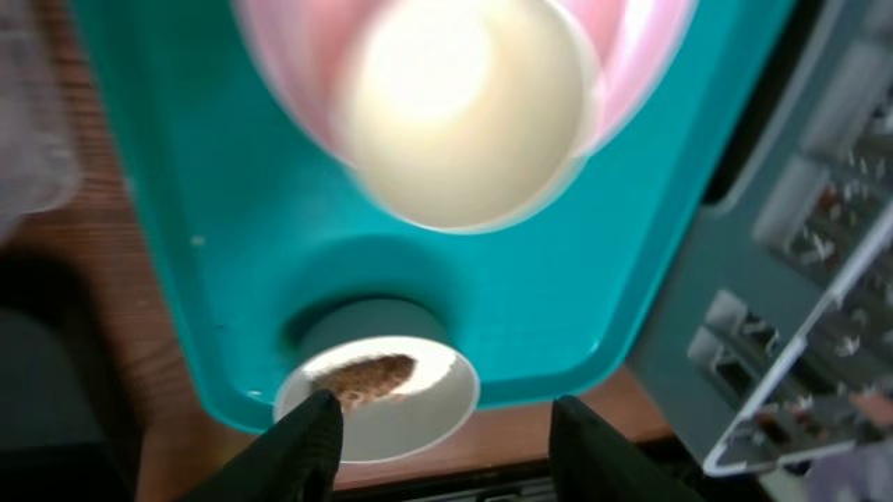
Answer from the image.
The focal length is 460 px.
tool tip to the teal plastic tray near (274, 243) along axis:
15.3 cm
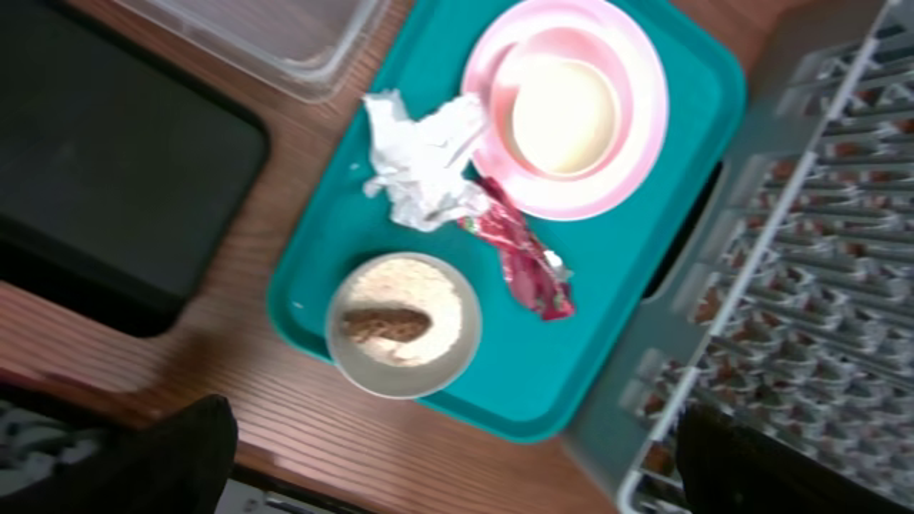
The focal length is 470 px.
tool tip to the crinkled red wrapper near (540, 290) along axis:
27.5 cm
